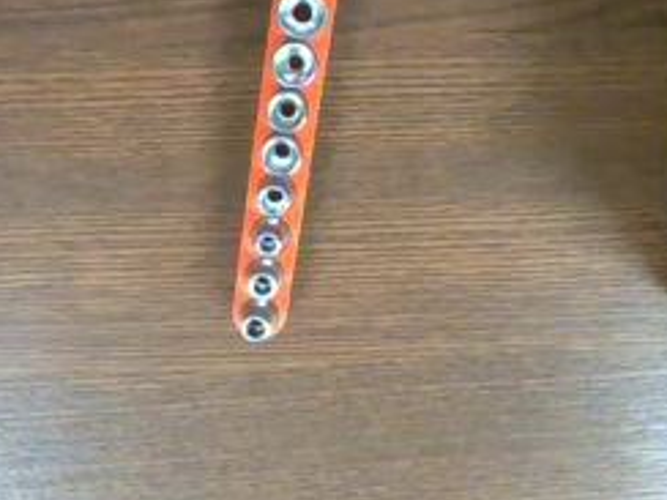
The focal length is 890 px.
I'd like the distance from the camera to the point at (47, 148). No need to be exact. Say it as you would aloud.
twenty-seven centimetres
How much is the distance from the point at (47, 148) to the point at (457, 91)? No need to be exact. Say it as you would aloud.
twelve centimetres
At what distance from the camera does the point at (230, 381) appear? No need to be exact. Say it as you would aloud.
twenty-eight centimetres
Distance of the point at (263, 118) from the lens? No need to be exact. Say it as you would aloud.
twenty-five centimetres
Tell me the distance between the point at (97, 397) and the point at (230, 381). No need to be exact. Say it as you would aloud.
four centimetres
